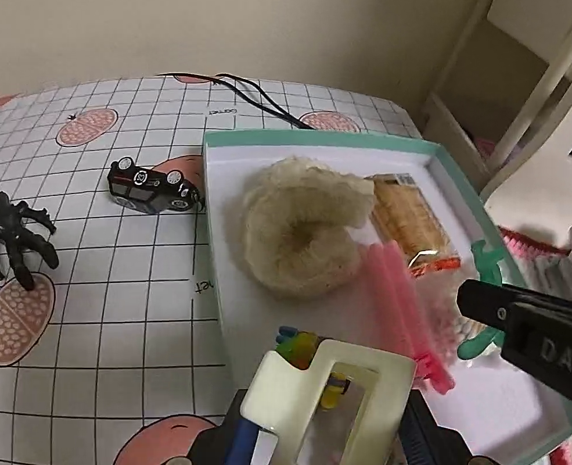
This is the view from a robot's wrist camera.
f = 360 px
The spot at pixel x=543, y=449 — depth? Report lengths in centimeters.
16.0 centimeters
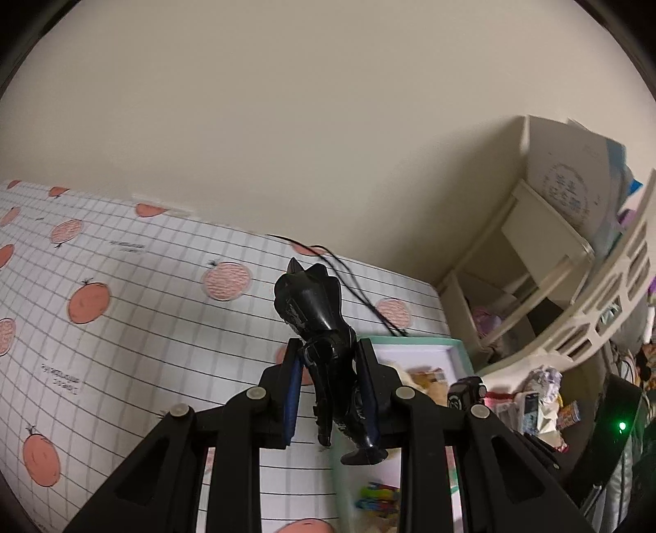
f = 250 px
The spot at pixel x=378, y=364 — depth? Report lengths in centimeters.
9.7 centimeters
